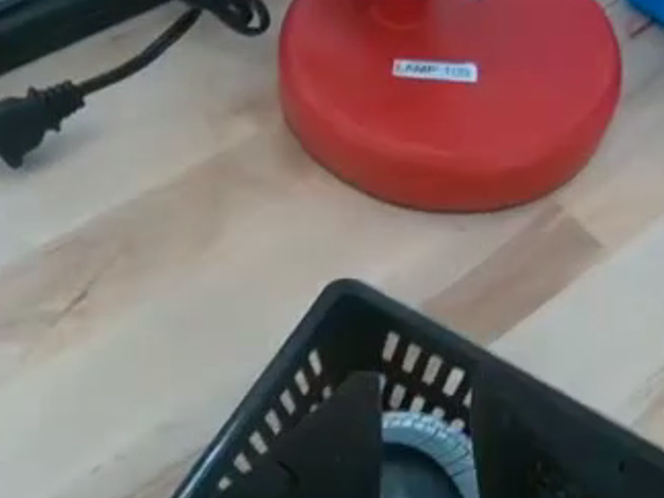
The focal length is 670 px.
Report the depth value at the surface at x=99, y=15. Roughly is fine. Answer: 31cm
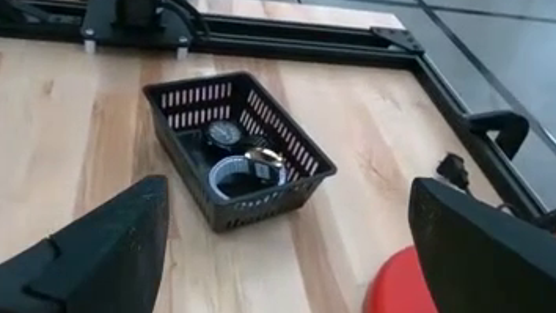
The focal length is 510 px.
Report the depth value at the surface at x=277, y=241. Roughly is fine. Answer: 42cm
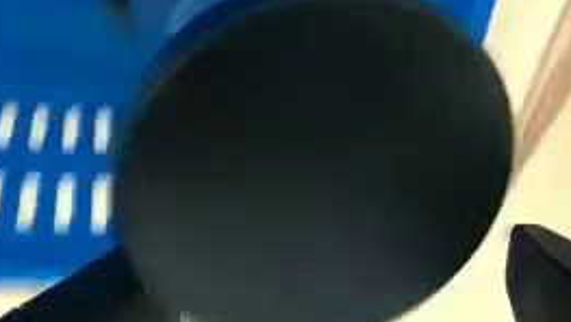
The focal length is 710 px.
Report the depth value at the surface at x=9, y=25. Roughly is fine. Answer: 16cm
